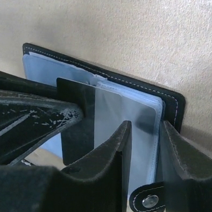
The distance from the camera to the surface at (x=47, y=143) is 10 inches.
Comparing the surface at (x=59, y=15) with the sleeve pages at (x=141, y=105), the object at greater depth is the surface at (x=59, y=15).
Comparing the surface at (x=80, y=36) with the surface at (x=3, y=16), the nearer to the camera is the surface at (x=80, y=36).
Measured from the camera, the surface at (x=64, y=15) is 7 inches away.
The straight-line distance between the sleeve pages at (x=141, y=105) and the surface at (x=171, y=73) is 1 inch.
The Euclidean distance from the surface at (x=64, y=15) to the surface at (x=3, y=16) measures 3 inches.
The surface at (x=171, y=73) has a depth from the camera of 5 inches.
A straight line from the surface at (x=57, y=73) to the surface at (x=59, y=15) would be 2 inches long.
